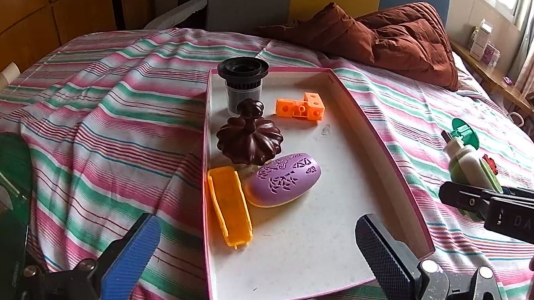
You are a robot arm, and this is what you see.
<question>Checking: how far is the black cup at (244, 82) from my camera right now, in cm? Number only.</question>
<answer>24.6</answer>
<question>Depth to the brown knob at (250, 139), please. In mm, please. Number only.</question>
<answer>214</answer>
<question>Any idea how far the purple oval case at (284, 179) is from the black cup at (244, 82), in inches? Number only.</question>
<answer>4.5</answer>
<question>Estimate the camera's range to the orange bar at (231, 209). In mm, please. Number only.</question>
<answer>185</answer>
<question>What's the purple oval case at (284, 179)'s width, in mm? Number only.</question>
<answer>40</answer>
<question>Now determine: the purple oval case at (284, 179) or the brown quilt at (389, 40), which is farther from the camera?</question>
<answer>brown quilt</answer>
